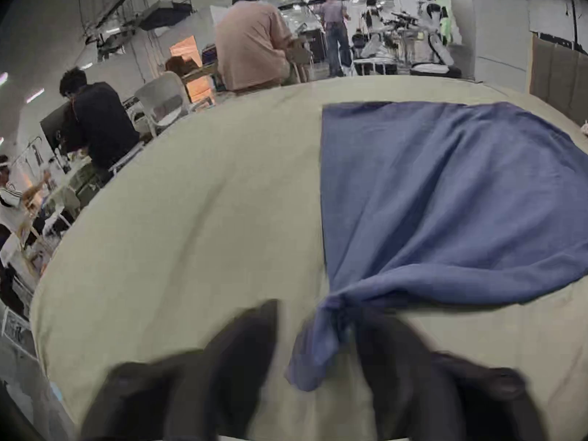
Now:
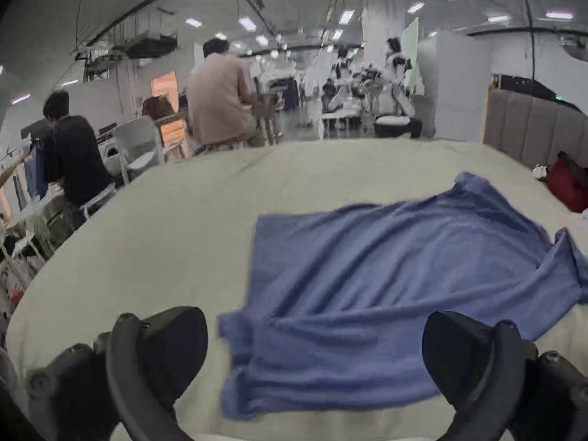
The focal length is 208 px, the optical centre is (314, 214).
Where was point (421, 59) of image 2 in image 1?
[456, 8]
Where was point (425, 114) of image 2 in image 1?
[464, 64]
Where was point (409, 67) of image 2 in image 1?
[445, 15]
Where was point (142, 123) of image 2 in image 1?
[167, 78]
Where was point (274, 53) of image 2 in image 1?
[296, 7]
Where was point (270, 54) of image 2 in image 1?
[292, 9]
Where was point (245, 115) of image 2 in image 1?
[279, 59]
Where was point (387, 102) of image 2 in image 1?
[423, 51]
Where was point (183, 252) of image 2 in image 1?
[224, 172]
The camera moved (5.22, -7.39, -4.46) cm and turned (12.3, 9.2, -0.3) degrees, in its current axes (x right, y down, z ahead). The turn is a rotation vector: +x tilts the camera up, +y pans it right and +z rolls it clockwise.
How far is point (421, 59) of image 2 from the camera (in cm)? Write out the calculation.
Same point in image 1: (456, 8)
Lens distortion: too large to triangulate
Depth: about 256.9 cm
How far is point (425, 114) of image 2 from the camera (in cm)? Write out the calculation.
Same point in image 1: (464, 64)
Lens distortion: too large to triangulate
Depth: about 286.4 cm
